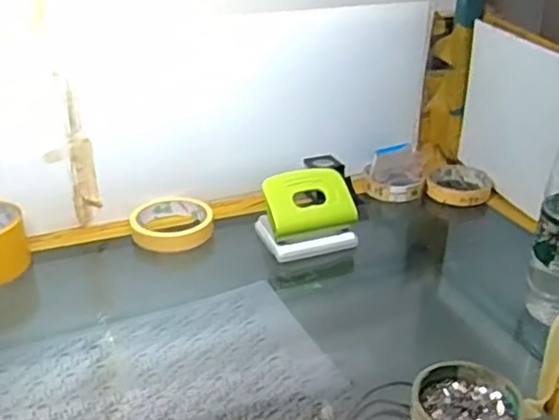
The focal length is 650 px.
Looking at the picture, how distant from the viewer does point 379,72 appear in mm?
907

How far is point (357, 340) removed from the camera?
1100mm

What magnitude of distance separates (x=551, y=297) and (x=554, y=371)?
13.7 cm

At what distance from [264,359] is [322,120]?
0.466 m

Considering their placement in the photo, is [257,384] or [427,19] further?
[427,19]

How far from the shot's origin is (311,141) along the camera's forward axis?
96.7 cm

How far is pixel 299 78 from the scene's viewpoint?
37.32 inches

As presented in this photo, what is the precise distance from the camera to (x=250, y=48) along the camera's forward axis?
0.940 meters

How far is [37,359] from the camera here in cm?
58.6

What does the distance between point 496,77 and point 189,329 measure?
52.1 cm

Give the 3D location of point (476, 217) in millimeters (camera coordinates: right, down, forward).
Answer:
(275, 10, 901)

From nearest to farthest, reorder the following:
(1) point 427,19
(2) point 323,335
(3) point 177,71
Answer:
(1) point 427,19 → (3) point 177,71 → (2) point 323,335

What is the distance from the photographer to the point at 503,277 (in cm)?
90.2

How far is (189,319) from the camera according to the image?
63.4 centimetres

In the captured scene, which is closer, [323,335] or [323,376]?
[323,376]

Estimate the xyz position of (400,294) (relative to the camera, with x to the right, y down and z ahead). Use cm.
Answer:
(20.4, 14.3, 108.8)

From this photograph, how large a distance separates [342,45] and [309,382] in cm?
53.0

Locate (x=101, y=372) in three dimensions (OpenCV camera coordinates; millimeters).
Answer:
(-151, 139, 565)

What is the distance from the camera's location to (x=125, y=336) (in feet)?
2.011

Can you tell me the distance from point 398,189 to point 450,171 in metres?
0.112

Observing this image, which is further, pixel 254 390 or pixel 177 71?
pixel 177 71

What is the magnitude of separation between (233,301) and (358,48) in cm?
43.3

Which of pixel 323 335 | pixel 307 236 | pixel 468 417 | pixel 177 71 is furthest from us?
pixel 323 335
